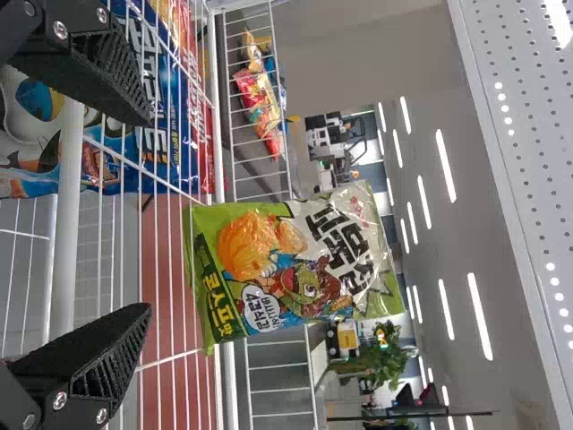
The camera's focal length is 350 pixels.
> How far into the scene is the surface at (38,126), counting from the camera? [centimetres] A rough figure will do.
approximately 41 cm
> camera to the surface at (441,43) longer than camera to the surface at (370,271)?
yes
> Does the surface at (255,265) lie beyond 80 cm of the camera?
no
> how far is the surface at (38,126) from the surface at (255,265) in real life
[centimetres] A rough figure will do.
approximately 30 cm
